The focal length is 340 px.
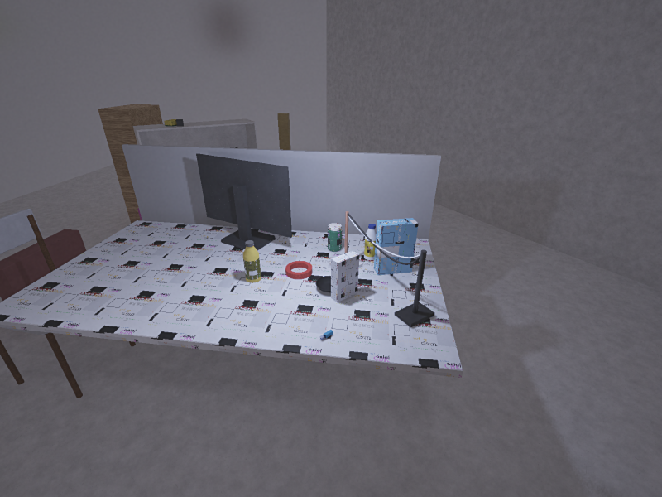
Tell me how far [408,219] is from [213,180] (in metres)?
0.92

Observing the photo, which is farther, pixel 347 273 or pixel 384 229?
pixel 384 229

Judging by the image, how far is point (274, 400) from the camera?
5.706 ft

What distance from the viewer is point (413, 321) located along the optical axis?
1.09 m

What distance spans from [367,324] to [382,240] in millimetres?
345

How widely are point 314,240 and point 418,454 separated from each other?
106.5cm

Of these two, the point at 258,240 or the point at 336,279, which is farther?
the point at 258,240

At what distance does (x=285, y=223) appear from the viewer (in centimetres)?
148.1

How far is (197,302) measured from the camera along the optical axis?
119.8cm

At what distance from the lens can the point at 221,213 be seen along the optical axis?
1.65m

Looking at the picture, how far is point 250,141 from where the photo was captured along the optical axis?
9.087ft

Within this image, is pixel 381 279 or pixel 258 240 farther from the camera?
pixel 258 240

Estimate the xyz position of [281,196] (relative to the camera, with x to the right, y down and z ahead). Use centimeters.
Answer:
(-20.8, -21.8, 143.1)

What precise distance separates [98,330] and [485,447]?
1629 millimetres

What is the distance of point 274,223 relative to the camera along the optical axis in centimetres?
151.3

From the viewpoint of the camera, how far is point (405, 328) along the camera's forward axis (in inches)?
42.69

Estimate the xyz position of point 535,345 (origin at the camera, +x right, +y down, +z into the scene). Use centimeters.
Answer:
(127.1, 59.8, 210.4)
